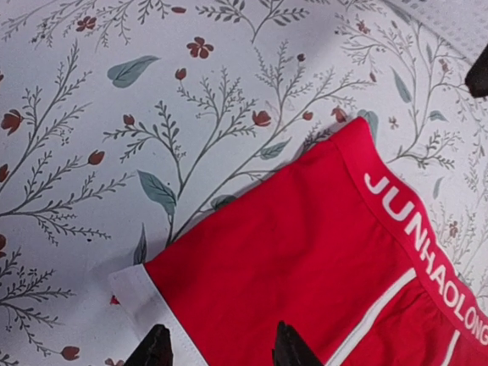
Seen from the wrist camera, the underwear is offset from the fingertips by 0.059 m right.
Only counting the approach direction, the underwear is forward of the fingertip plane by 0.062 m.
